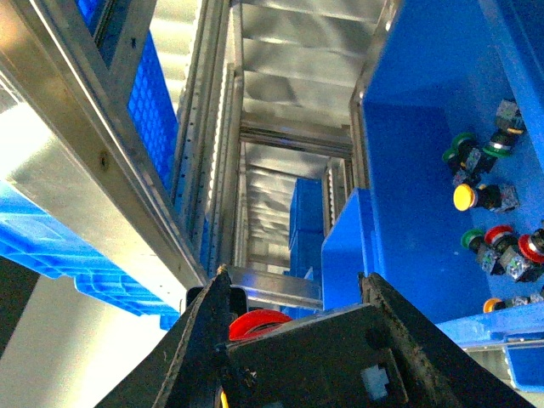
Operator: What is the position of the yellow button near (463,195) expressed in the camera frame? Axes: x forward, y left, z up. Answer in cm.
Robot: 46.6, -26.7, 1.6
